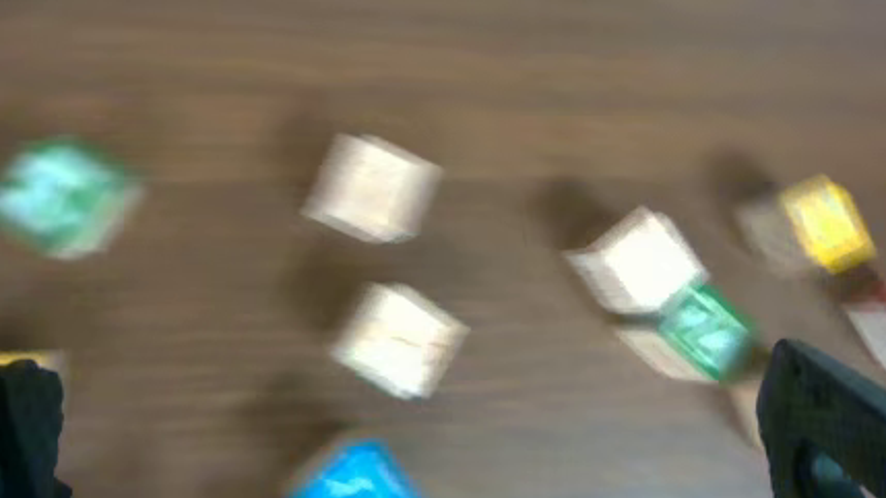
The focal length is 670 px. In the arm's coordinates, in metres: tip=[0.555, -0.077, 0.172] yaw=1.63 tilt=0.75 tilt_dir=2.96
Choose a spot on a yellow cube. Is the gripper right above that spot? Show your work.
Yellow cube: at (816, 205)
Going straight down, the gripper lands at: (285, 362)
Error right in the picture ≈ 0.236 m
Error up in the picture ≈ 0.069 m
Picture right, in the arm's axes = (cos(yaw), sin(yaw)) = (cos(1.63), sin(1.63)) = (-0.059, 0.998)
Picture up, in the arm's axes = (-sin(yaw), cos(yaw)) = (-0.998, -0.059)
Move = error right · picture right + error up · picture up = 0.236 · (-0.059, 0.998) + 0.069 · (-0.998, -0.059) = (-0.083, 0.231) m
Goal = tip + move = (0.555, -0.077) + (-0.083, 0.231) = (0.472, 0.154) m
Distance to move = √((-0.083)² + 0.231²) = 0.245 m
Lined up (within 0.02 m)? 0.245 ≥ 0.02, so no
